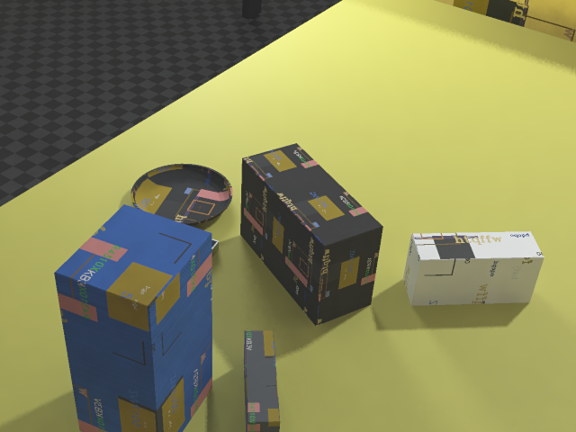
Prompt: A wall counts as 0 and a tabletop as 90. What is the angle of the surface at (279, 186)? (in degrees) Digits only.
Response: 90

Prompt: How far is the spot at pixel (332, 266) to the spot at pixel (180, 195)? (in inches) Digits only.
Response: 13.9

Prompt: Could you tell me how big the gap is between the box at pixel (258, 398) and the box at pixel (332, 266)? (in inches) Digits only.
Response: 3.4

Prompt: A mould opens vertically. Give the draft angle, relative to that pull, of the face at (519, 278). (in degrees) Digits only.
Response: 0

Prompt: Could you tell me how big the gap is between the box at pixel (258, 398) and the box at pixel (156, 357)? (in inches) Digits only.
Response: 1.5

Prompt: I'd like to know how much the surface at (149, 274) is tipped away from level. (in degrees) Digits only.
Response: 0

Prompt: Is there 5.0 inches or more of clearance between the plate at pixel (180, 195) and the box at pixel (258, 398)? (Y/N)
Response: Y.

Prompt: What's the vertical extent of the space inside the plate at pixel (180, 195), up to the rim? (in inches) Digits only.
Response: 0.6

